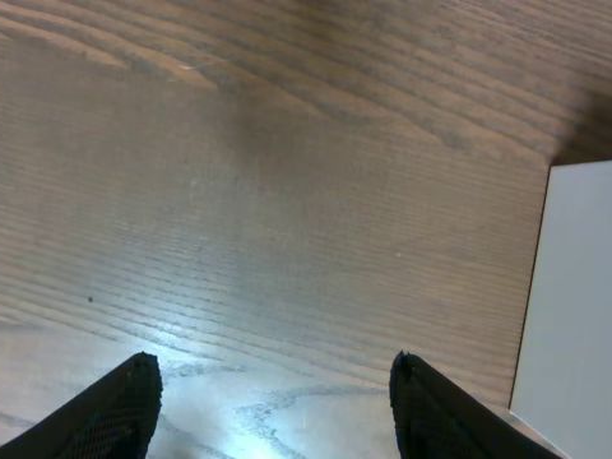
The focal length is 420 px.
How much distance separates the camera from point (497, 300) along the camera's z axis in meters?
0.316

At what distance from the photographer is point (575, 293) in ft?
0.892

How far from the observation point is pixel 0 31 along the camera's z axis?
24.2 centimetres

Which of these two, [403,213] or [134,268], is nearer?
[134,268]

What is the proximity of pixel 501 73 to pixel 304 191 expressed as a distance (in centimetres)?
16.4

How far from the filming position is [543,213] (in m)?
0.315

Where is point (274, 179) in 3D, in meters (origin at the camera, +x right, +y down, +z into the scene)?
(-0.022, -0.034, 0.280)

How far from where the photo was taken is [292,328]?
0.290m

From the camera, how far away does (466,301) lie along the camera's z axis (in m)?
0.311

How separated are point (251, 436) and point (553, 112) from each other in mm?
318

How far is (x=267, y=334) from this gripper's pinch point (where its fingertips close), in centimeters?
19.7

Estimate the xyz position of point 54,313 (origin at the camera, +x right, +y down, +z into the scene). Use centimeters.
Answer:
(-16.7, 5.5, 26.0)

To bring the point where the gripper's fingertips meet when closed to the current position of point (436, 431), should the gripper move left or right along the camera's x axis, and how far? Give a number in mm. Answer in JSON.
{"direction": "right", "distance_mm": 32}

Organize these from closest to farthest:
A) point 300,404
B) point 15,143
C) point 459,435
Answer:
point 459,435 < point 15,143 < point 300,404

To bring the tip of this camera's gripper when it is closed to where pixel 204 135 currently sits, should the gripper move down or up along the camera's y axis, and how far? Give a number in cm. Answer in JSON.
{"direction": "up", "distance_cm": 9.6}

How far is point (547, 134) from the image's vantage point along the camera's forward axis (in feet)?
1.027

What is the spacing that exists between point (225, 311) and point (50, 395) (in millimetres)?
131

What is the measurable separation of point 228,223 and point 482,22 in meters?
0.225

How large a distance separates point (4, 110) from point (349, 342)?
0.277 m

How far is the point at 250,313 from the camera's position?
0.284 meters

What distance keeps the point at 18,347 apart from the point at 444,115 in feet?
1.083

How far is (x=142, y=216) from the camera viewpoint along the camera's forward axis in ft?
0.873

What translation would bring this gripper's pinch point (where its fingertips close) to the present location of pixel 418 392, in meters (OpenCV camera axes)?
(0.030, -0.003, -0.015)

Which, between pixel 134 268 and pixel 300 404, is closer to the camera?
pixel 134 268

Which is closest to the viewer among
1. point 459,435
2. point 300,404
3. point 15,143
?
point 459,435

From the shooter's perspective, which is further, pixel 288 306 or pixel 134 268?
pixel 288 306

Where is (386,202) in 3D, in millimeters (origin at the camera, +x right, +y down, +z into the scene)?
(55, -19, 295)
